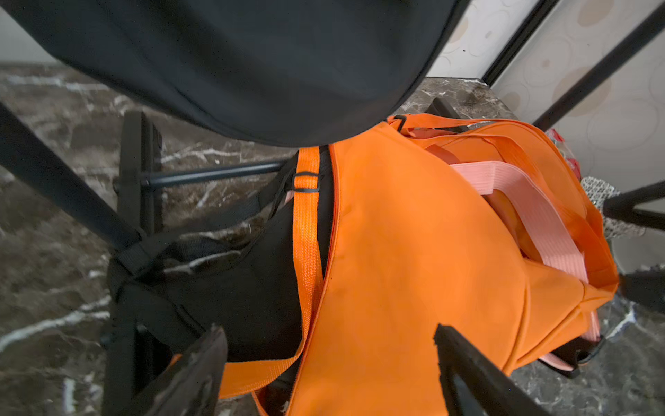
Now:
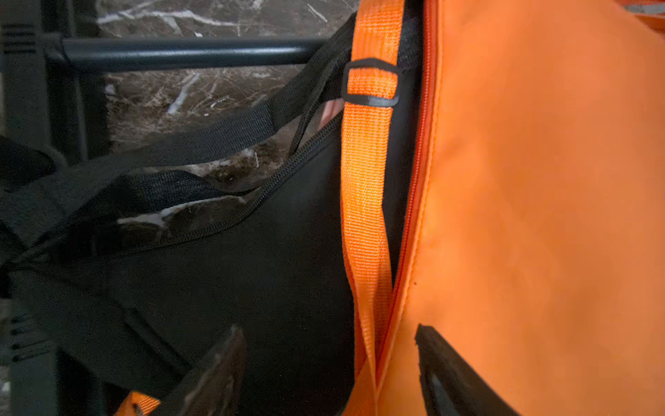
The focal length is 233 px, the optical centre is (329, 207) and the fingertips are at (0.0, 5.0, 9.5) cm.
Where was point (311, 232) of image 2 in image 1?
[279, 261]
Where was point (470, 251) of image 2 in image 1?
[357, 257]
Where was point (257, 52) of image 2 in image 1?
[250, 169]
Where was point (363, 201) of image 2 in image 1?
[306, 240]
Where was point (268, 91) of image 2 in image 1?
[258, 188]
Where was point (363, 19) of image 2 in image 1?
[301, 154]
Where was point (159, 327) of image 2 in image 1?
[194, 314]
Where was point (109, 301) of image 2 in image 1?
[168, 301]
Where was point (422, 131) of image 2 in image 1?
[334, 202]
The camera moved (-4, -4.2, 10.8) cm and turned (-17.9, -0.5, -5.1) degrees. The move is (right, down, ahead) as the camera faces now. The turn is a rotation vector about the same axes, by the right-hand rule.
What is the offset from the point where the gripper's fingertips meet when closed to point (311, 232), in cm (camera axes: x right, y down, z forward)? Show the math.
Match in image 1: (279, 261)
Lens distortion: small, but non-square pixels can throw off triangulation
Depth by eye ≈ 13.2 cm
Right of the camera = (x - centre x) · depth / focal length = (311 - 329) · 13.2 / 233 = -1.0 cm
Down from the camera = (y - centre y) · depth / focal length = (232 - 207) · 13.2 / 233 = 1.4 cm
Offset = (right, down, depth) - fingertips = (-1.0, 1.4, 13.2) - (0.0, 5.0, 9.5) = (-1.0, -3.6, 3.7) cm
Is that point where the fingertips would close? no
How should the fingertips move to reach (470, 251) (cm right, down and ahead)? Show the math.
Match in image 1: (357, 257)
Lens distortion: small
With the camera's turn undone = (357, 257) rotated by (17.9, 0.5, 5.1) degrees = (357, 186)
Disparity in x = 357 - 470 = -113 px
Pixels from centre = 357 - 329 = 28 px
Depth = (focal length · move right - pixels from centre · move ahead) / disparity = (233 · (-4) - 28 · 10.8) / (-113) = (-932 - 302.4) / (-113) = -1234.4 / (-113) = 10.9 cm
Right of the camera ≈ 6.6 cm
Down from the camera ≈ 1.9 cm
Offset = (right, down, depth) - fingertips = (6.6, 1.9, 10.9) - (0.0, 5.0, 9.5) = (6.6, -3.1, 1.4) cm
Is that point where the fingertips would close? no
